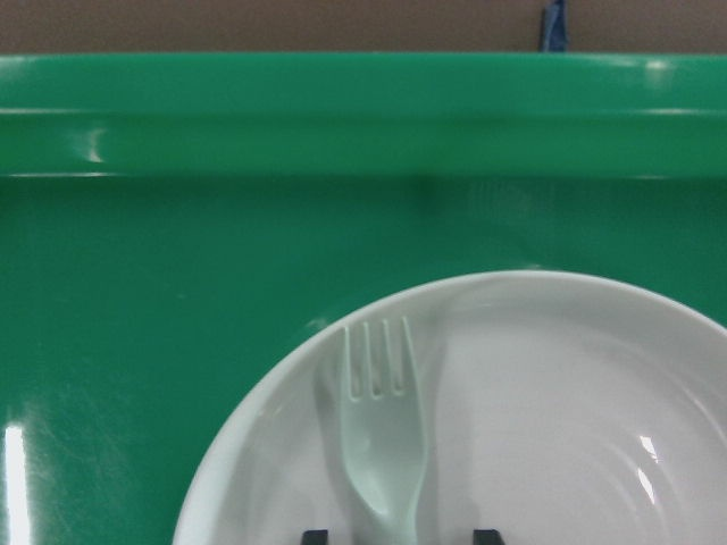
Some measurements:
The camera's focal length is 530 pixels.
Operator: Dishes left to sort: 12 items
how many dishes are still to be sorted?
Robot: 12 items
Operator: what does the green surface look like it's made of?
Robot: Shiny plastic
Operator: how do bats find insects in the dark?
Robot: Many bats use echolocation, making high-pitched calls and listening for the echoes.
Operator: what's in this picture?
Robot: A pale fork rests on a white plate inside a shiny green tray or bin, with two dark gripper tips at the bottom edge.
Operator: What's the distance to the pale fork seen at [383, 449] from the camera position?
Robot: 14.8 cm or so.
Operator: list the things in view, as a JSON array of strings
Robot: ["fork", "white plate", "green tray or bin", "dark gripper tips"]
